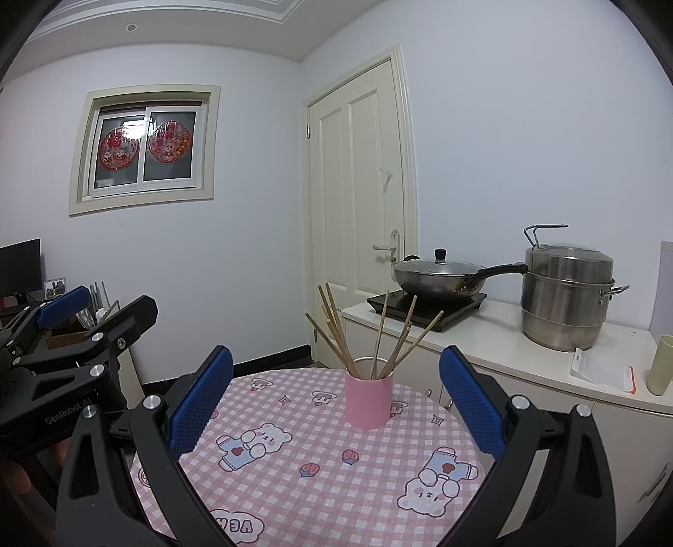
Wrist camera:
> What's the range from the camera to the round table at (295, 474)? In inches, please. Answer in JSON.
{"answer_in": 11.5}
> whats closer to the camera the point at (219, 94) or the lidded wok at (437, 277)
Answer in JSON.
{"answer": "lidded wok at (437, 277)"}
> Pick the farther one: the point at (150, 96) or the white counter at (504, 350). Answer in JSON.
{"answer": "point at (150, 96)"}
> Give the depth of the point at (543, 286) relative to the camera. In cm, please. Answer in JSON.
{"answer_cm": 47.5}
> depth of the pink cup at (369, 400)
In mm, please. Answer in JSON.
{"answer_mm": 381}
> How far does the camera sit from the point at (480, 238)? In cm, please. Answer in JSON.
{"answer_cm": 90.3}
